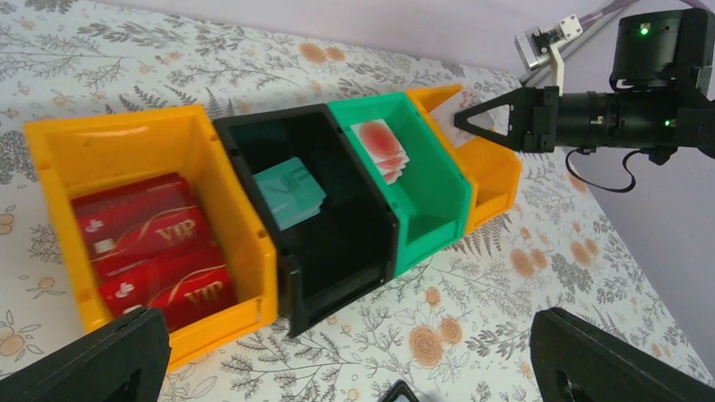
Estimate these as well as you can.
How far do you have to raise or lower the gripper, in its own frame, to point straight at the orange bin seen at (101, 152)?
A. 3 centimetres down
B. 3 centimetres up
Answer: A
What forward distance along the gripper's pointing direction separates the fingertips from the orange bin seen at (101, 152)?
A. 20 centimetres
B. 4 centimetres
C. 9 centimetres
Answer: A
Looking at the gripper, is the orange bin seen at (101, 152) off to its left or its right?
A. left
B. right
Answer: A
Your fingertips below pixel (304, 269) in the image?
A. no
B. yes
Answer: B
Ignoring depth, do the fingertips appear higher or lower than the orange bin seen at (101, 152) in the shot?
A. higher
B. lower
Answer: B
